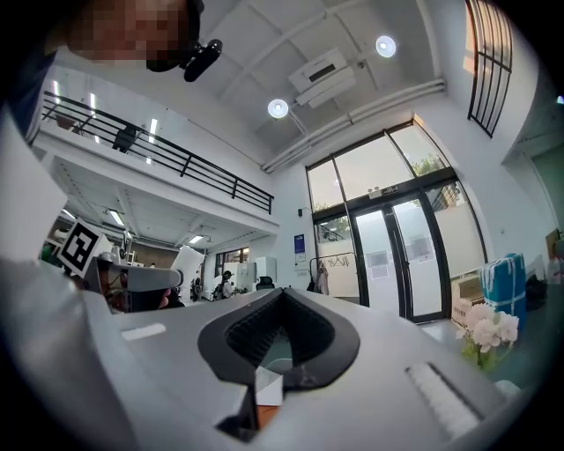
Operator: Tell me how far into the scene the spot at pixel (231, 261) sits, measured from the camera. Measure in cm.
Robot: 502.8 centimeters
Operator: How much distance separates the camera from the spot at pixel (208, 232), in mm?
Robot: 3906 millimeters
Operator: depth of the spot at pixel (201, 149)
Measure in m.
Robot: 2.658 meters
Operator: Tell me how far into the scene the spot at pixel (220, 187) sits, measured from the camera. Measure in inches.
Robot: 112.9 inches
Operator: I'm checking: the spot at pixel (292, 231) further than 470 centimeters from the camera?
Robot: No
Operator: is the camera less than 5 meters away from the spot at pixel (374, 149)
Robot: Yes
